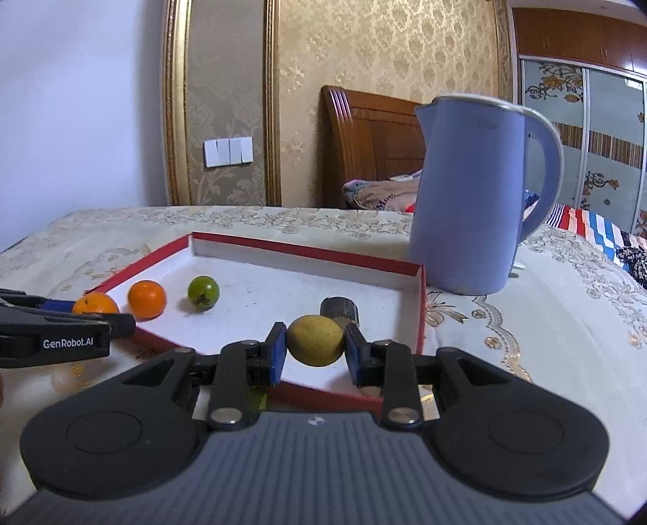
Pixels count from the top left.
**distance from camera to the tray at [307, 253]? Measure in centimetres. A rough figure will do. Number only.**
36

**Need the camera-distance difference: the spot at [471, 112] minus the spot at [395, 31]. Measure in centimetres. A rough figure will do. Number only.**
-96

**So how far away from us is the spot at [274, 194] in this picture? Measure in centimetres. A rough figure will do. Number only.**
112

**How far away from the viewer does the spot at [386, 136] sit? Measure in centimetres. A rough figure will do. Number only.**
129

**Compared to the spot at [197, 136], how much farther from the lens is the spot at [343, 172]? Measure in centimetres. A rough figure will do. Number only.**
29

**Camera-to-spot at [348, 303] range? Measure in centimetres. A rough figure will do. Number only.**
26

